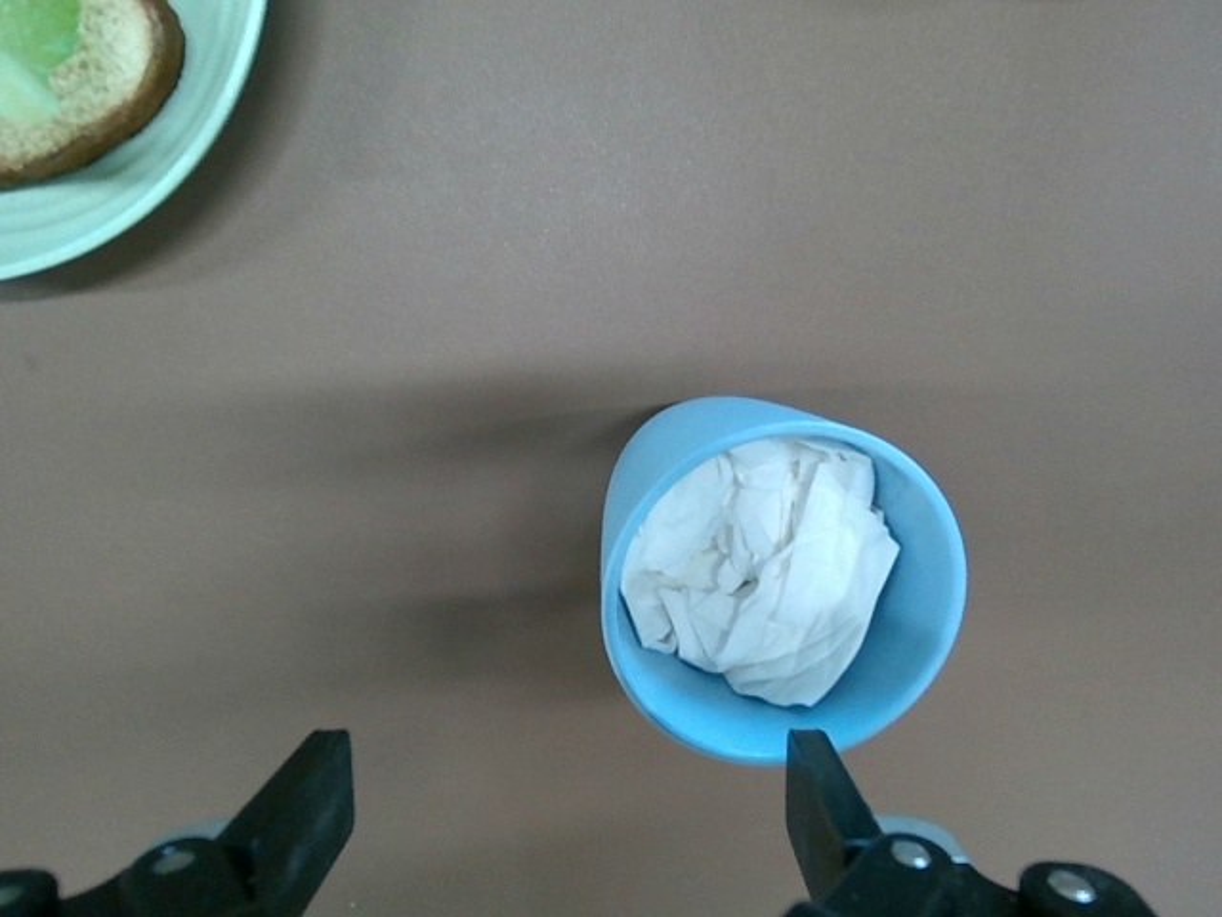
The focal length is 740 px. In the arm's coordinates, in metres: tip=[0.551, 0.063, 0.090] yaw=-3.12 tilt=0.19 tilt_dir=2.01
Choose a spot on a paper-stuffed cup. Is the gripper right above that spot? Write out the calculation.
Paper-stuffed cup: pixel (690, 702)
Spot straight below the gripper: (564, 570)
Offset right in the image ~ 0.029 m
Offset up in the image ~ 0.000 m
Image right, in the arm's axes = (cos(yaw), sin(yaw)) = (cos(-3.12), sin(-3.12)) = (-1.000, -0.022)
Image up, in the arm's axes = (-sin(yaw), cos(yaw)) = (0.022, -1.000)
Move = offset right * image right + offset up * image up = 0.029 * (-1.000, -0.022) + 0.000 * (0.022, -1.000) = (-0.029, -0.001) m
Goal = tip + move = (0.551, 0.063) + (-0.029, -0.001) = (0.522, 0.062) m
Distance to move = sqrt((-0.029)**2 + (-0.001)**2) = 0.029 m
Lined up (within 0.02 m)? 0.029 >= 0.02, so no
